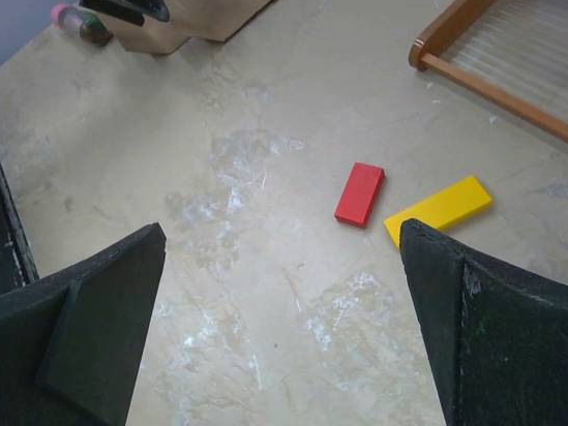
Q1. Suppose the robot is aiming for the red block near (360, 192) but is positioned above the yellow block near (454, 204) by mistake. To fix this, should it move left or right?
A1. left

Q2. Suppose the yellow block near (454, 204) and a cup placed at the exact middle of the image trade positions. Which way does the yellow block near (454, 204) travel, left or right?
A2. left

